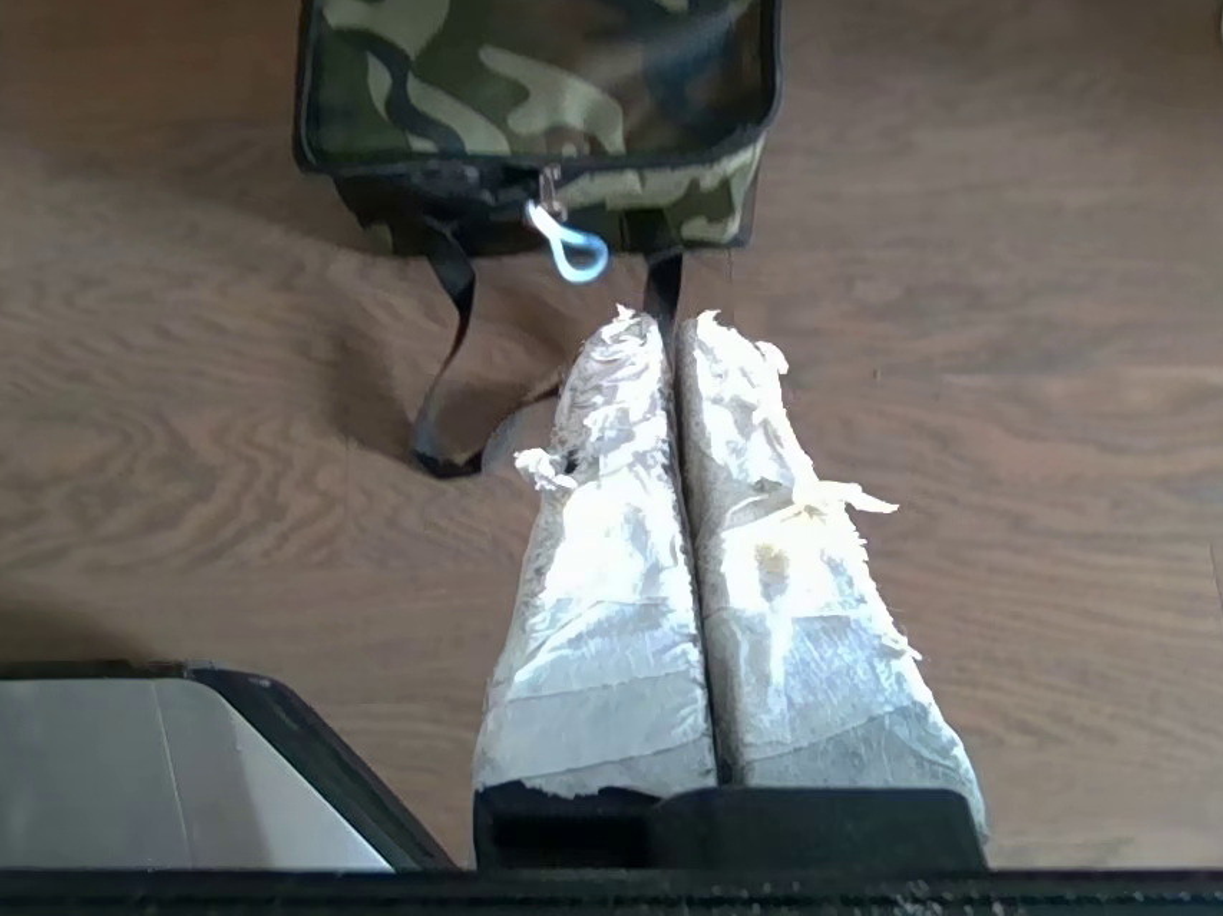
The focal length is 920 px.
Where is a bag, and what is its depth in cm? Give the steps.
Location: (542, 63)
Endpoints: (341, 200), (757, 178)
Span in pixels = sqrt((757 - 341)^2 + (200 - 178)^2) = 417 px
Physical span ≈ 27.9 cm
Depth = focal length * physical span / span in pixels = 920 * 27.9 / 417 = 61.6 cm
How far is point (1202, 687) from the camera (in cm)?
60.4
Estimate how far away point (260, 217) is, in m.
0.772
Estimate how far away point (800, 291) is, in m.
0.705
